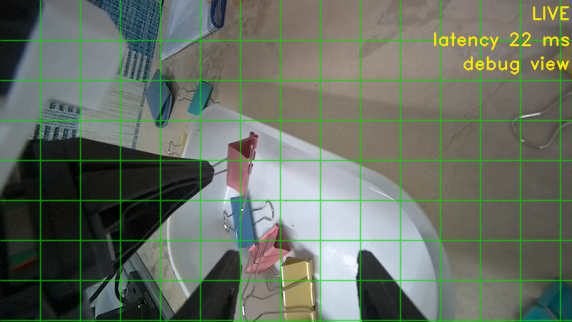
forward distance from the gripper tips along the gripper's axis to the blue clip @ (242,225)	0.109 meters
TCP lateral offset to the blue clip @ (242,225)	Left 0.062 meters
